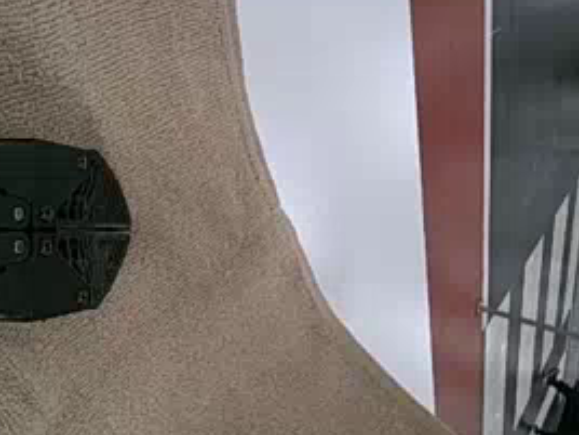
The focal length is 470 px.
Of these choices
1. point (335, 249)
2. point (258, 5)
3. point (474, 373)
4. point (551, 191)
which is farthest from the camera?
point (551, 191)

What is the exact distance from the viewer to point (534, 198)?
13.271 ft

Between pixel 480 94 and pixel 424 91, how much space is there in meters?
0.736

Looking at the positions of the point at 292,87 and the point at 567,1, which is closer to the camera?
the point at 292,87

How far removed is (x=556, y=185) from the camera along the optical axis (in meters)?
4.591

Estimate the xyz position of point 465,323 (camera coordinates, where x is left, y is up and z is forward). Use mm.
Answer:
(-1194, -719, 3154)

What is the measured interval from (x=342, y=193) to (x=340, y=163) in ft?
0.076

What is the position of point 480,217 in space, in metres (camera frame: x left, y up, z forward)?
(-1.235, -0.001, 3.026)

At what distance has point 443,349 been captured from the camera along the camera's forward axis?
2.911 metres

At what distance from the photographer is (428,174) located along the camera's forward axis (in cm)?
233.0

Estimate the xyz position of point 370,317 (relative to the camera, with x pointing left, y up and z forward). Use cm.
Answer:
(-7.1, -8.8, 41.1)

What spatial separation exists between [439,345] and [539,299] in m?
2.474

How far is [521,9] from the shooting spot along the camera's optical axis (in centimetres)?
299.2

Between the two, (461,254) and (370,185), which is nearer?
(370,185)

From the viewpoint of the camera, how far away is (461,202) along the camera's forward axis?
2719mm

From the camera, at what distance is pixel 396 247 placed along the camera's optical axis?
0.424 metres

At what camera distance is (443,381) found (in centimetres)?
301.3

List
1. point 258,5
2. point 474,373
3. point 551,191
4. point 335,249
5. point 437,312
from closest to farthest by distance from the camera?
point 258,5, point 335,249, point 437,312, point 474,373, point 551,191

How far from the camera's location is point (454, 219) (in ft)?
8.800

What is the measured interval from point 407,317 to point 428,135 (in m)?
1.939

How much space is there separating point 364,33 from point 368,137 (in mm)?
74

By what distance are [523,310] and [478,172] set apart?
2126mm

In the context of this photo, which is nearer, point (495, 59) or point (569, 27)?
point (495, 59)
